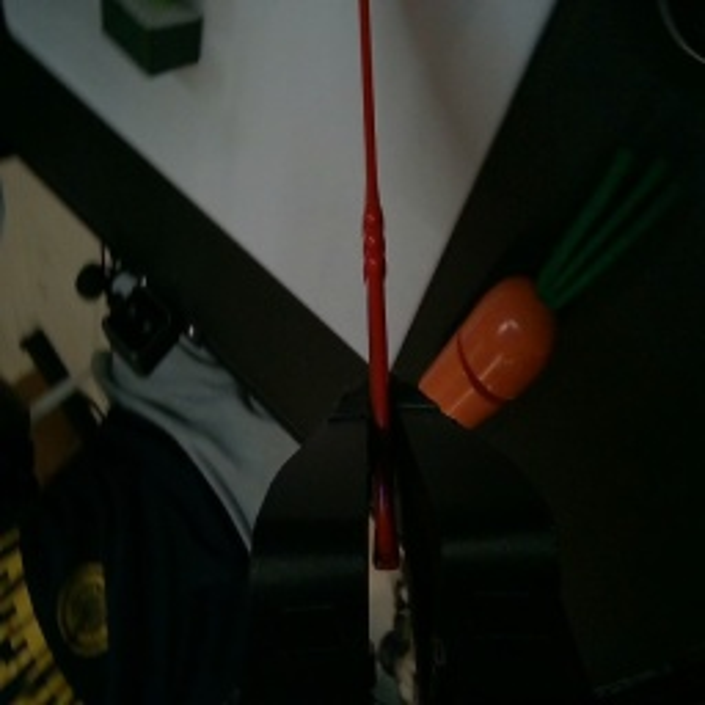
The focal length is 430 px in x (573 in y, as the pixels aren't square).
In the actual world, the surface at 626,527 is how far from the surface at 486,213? The surface at 486,213 lies at a distance from the surface at 626,527 of about 13.4 cm.
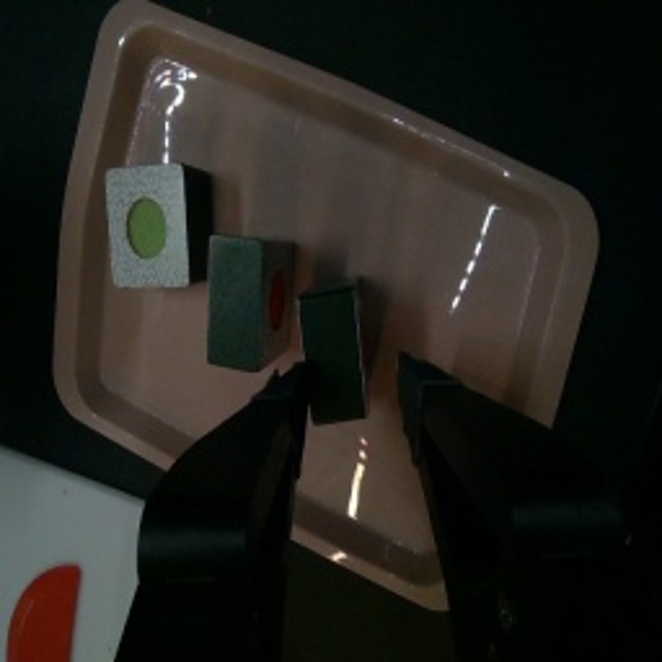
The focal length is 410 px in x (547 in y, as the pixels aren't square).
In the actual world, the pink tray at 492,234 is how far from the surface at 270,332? The surface at 270,332 lies at a distance from the pink tray at 492,234 of about 8.8 cm.
